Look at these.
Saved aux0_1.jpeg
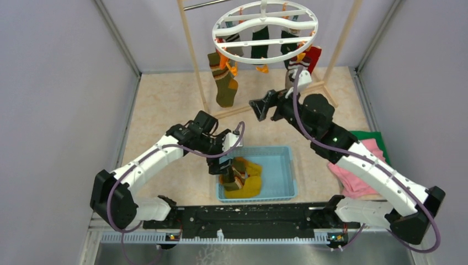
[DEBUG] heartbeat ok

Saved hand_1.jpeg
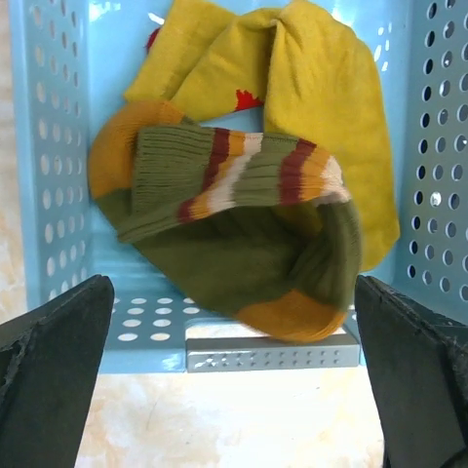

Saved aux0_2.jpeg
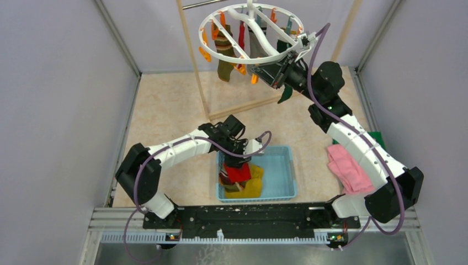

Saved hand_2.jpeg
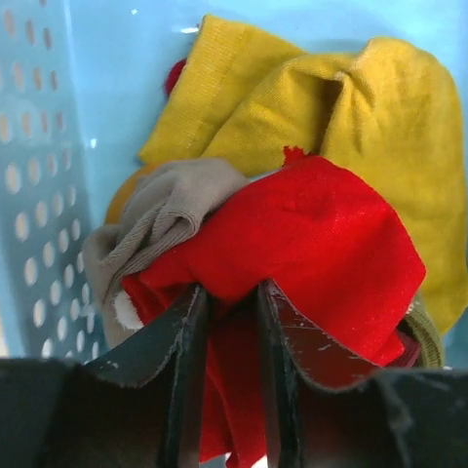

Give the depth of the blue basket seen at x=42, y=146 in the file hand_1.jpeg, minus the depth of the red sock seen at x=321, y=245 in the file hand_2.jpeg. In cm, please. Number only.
3.0

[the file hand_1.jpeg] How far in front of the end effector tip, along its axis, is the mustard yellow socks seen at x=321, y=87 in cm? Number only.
12.5

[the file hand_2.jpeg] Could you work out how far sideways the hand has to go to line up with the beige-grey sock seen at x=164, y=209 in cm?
left: 2.3

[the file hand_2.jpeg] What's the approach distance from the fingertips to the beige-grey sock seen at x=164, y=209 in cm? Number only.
1.9

